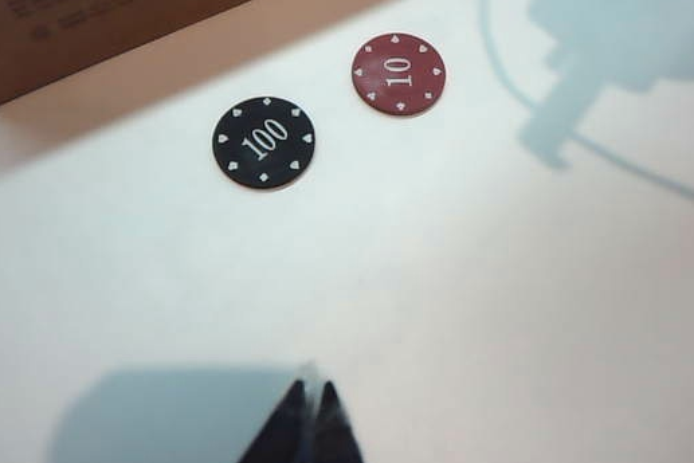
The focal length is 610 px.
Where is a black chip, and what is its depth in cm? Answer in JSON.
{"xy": [265, 134], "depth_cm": 23.2}
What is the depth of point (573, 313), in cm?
21.2
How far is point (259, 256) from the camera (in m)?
0.213
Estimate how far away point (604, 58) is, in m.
0.259
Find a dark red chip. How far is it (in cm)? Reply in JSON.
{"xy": [399, 70], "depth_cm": 24.8}
